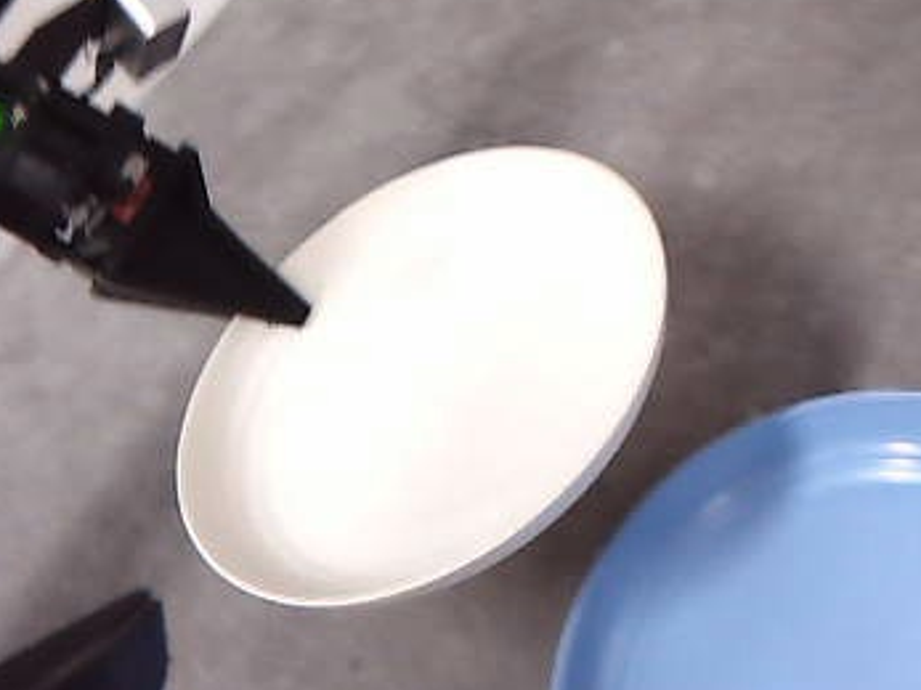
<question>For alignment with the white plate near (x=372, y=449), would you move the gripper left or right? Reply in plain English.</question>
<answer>I'd say left.</answer>
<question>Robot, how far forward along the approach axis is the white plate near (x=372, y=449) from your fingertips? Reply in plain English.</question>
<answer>It's 28.3 centimeters.</answer>
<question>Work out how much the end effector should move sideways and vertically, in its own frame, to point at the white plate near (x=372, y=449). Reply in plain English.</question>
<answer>Go 8.3 centimeters to the left and 12.1 centimeters down.</answer>
